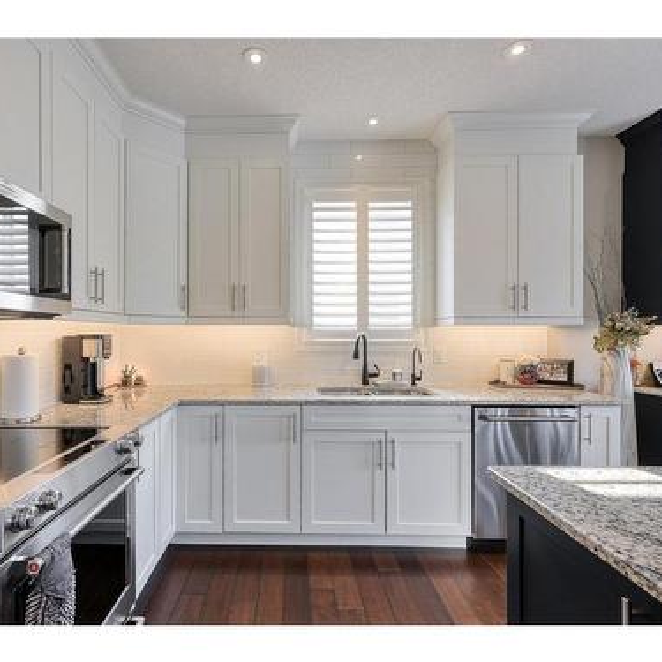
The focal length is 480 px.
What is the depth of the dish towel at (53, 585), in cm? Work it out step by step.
Edge pixels: (64, 534), (62, 625)
Actual size ≈ 21.7 cm
Size in the image = √((64 − 62)² + (625 − 534)²) = 91 px
Depth = focal length × actual size / size in the image = 480 × 21.7 / 91 = 114.5 cm
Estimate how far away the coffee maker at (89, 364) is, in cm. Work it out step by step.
Edge pixels: (86, 334), (86, 401)
Actual size ≈ 35.9 cm
Size in the image = 401 − 334 = 67 px
Depth = focal length × actual size / size in the image = 480 × 35.9 / 67 = 257.2 cm
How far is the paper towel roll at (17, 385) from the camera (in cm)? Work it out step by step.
Edge pixels: (18, 347), (22, 424)
Actual size ≈ 31.9 cm
Size in the image = √((22 − 18)² + (424 − 347)²) = 77 px
Depth = focal length × actual size / size in the image = 480 × 31.9 / 77 = 198.9 cm
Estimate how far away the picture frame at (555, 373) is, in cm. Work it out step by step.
Edge pixels: (537, 372), (574, 372)
Actual size ≈ 23.6 cm
Size in the image = 574 − 537 = 37 px
Depth = focal length × actual size / size in the image = 480 × 23.6 / 37 = 306.2 cm
